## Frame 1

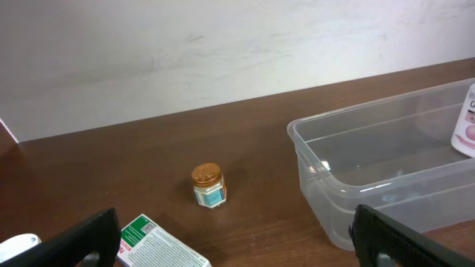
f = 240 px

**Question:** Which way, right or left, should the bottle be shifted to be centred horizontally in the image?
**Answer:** left

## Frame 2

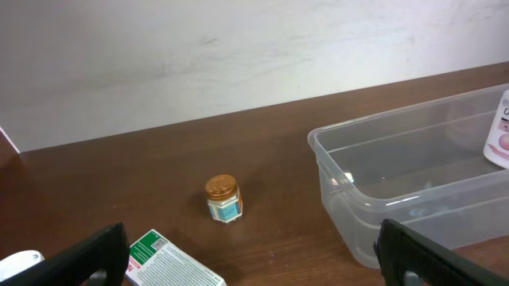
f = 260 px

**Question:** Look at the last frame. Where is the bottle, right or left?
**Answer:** right

